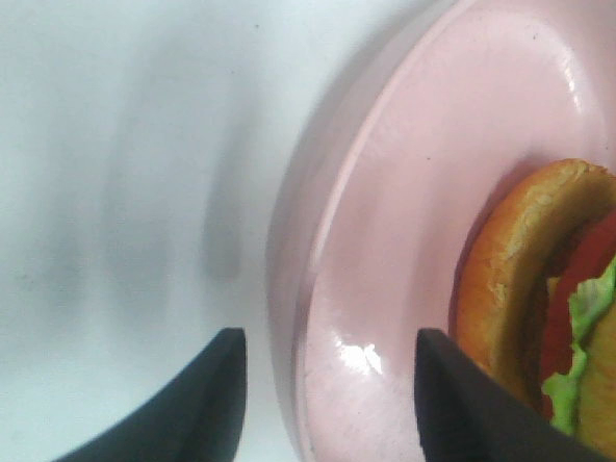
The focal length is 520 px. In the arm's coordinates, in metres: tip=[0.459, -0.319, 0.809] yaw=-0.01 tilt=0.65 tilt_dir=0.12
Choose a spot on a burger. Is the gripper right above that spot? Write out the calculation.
Burger: pixel (583, 323)
Going straight down, the gripper lands at: (243, 301)
Offset right in the picture ~ 0.083 m
Offset up in the picture ~ -0.007 m
Picture right, in the arm's axes = (cos(yaw), sin(yaw)) = (cos(-0.01), sin(-0.01)) = (1.000, -0.010)
Picture up, in the arm's axes = (-sin(yaw), cos(yaw)) = (0.010, 1.000)
Move = offset right * picture right + offset up * picture up = 0.083 * (1.000, -0.010) + (-0.007) * (0.010, 1.000) = (0.083, -0.008) m
Goal = tip + move = (0.459, -0.319) + (0.083, -0.008) = (0.542, -0.327) m
Length of the move = sqrt(0.083**2 + (-0.008)**2) = 0.083 m
Lined up (within 0.02 m)? 0.083 >= 0.02, so no
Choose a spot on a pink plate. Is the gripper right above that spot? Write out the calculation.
Pink plate: pixel (416, 207)
Going straight down, the gripper lands at: (243, 301)
Offset right in the picture ~ 0.065 m
Offset up in the picture ~ 0.021 m
Picture right, in the arm's axes = (cos(yaw), sin(yaw)) = (cos(-0.01), sin(-0.01)) = (1.000, -0.010)
Picture up, in the arm's axes = (-sin(yaw), cos(yaw)) = (0.010, 1.000)
Move = offset right * picture right + offset up * picture up = 0.065 * (1.000, -0.010) + 0.021 * (0.010, 1.000) = (0.065, 0.020) m
Goal = tip + move = (0.459, -0.319) + (0.065, 0.020) = (0.524, -0.299) m
Length of the move = sqrt(0.065**2 + 0.020**2) = 0.068 m
Lined up (within 0.02 m)? 0.068 >= 0.02, so no
